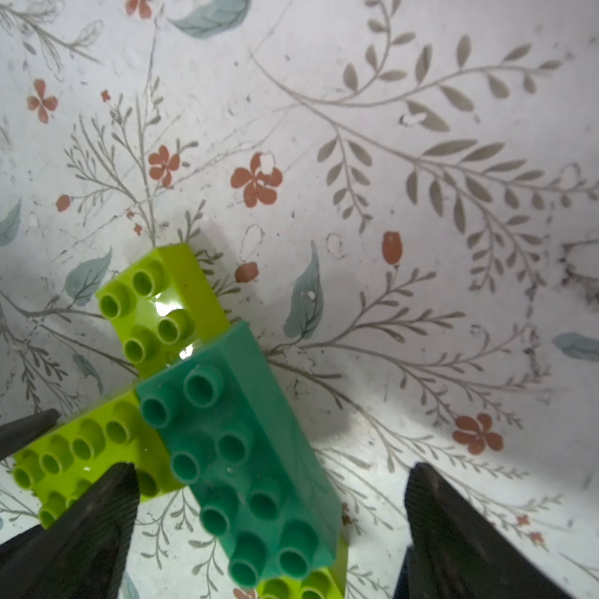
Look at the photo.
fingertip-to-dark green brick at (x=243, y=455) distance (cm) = 2
